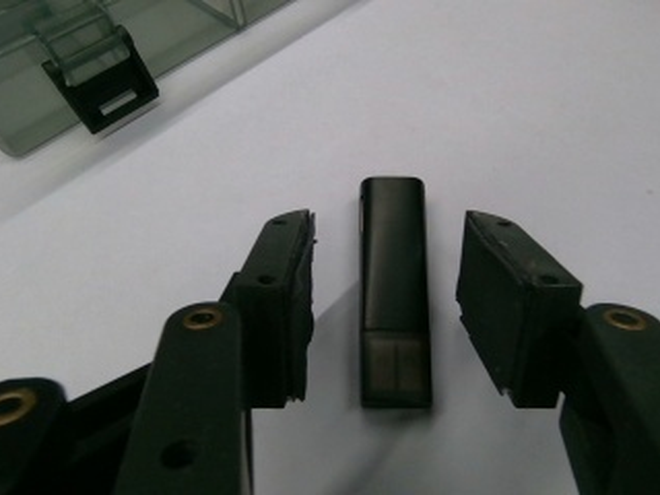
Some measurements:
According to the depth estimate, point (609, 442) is 5.8 cm from the camera.
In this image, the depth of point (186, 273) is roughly 12.4 cm.
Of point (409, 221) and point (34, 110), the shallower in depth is point (409, 221).
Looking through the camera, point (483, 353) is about 8.7 cm away.
